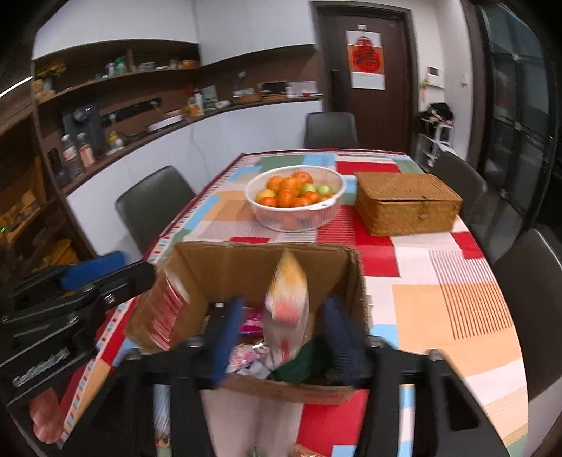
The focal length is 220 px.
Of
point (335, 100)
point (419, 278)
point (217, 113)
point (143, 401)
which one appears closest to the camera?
point (143, 401)

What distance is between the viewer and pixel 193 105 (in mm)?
1405

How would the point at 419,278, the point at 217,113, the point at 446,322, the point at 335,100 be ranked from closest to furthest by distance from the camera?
1. the point at 446,322
2. the point at 419,278
3. the point at 217,113
4. the point at 335,100

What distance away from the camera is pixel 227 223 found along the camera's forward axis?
1.879 ft

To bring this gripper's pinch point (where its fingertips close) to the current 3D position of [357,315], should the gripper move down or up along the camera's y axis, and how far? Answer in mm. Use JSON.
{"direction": "down", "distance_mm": 33}

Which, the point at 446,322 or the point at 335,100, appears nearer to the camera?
the point at 446,322

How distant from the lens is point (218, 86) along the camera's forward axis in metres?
1.749

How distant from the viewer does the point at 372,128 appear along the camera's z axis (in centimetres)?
195.1

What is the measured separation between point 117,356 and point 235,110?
197.8cm

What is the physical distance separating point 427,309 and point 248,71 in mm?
2290

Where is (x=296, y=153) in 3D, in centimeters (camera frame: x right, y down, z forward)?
(6.0, -43.8, 100.4)

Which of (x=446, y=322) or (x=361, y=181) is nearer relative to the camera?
(x=446, y=322)

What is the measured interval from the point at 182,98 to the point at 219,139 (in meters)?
0.691

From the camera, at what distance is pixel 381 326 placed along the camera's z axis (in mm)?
299

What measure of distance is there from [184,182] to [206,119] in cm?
91.0

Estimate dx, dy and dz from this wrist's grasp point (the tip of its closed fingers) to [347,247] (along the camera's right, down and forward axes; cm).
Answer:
(6.7, -3.1, 9.9)

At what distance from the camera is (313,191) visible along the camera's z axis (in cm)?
54.1

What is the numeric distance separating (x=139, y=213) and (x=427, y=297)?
95.9cm

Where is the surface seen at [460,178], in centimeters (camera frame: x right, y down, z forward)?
(59.9, -21.7, 53.4)

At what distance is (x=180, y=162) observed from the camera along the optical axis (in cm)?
126.8

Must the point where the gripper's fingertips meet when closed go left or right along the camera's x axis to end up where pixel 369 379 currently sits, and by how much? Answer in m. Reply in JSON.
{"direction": "right", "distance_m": 0.028}

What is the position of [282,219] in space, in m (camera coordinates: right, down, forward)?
(-0.004, -0.051, 0.481)

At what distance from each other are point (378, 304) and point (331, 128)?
144.8 cm

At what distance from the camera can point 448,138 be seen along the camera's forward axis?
139.7cm

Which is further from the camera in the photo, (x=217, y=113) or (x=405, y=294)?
(x=217, y=113)

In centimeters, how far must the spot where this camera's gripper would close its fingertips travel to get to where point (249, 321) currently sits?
17.2

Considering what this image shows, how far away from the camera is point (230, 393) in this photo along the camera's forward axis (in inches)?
9.57
